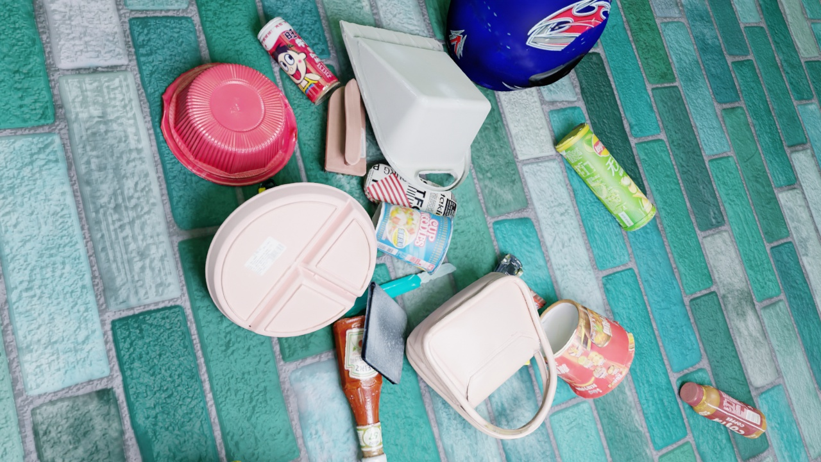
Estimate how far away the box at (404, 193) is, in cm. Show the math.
Opposite edges: (364, 181), (455, 199)
Real span ≈ 14.9 cm
Apparent span = √((455 − 364)² + (199 − 181)²) = 93 px
Focal length ≈ 590 px
Distance from the camera = focal length × real span / apparent span = 590 × 14.9 / 93 = 94.5 cm
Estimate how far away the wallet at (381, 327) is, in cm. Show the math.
Opposite edges: (371, 282), (397, 383)
Real span ≈ 14.8 cm
Apparent span = √((397 − 371)² + (383 − 282)²) = 104 px
Distance from the camera = focal length × real span / apparent span = 590 × 14.8 / 104 = 84.0 cm
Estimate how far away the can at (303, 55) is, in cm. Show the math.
Opposite edges: (266, 23), (328, 94)
Real span ≈ 14.4 cm
Apparent span = √((328 − 266)² + (94 − 23)²) = 94 px
Distance from the camera = focal length × real span / apparent span = 590 × 14.4 / 94 = 90.4 cm
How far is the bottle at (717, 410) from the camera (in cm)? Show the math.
Opposite edges: (680, 387), (765, 430)
Real span ≈ 17.8 cm
Apparent span = √((765 − 680)² + (430 − 387)²) = 95 px
Distance from the camera = focal length × real span / apparent span = 590 × 17.8 / 95 = 110.5 cm
